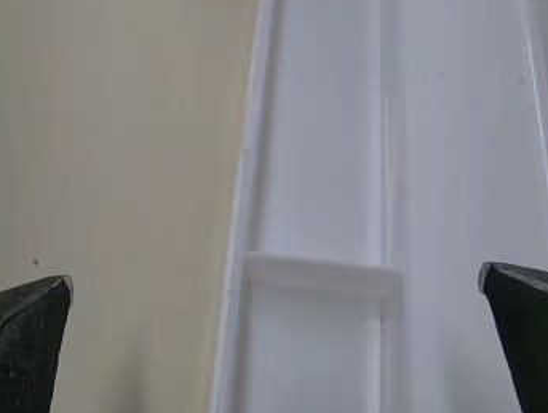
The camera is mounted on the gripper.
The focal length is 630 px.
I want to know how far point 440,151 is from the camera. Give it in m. 0.174
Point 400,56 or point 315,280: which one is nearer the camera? point 315,280
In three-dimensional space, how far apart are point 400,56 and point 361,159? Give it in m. 0.039
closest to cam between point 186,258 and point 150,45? point 186,258
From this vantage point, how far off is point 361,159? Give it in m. 0.171
